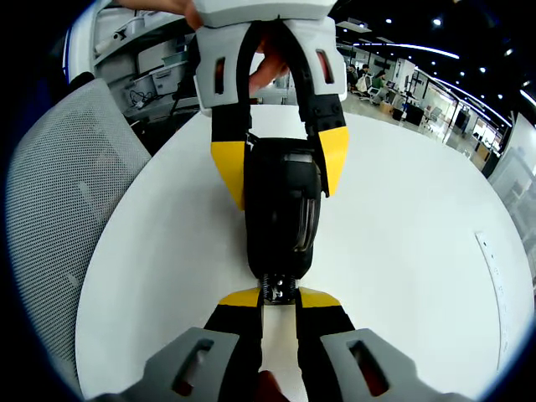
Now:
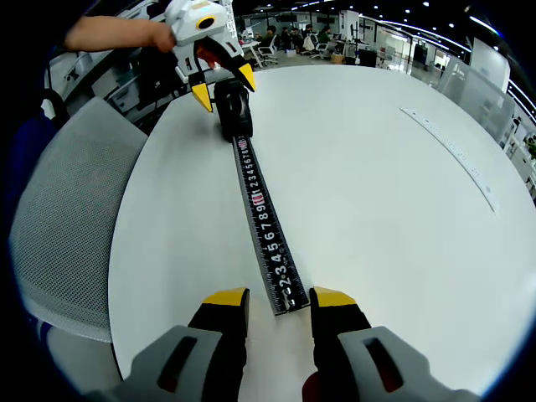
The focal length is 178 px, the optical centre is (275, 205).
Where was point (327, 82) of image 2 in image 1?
[405, 162]
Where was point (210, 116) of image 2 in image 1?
hidden
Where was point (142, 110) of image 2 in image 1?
[178, 100]
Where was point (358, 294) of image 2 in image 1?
out of view
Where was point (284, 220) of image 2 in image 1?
out of view
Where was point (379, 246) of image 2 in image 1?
out of view
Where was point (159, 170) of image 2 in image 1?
[136, 255]
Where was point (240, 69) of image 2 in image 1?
[326, 129]
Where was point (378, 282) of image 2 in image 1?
out of view
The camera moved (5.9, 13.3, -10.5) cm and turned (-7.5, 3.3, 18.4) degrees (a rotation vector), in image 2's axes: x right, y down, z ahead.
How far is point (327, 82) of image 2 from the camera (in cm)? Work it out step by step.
Match in image 1: (405, 162)
Lens distortion: too large to triangulate
Depth ≈ 37.8 cm
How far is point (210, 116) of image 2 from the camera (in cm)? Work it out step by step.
Match in image 1: hidden, so can't triangulate
Depth ≈ 31.8 cm
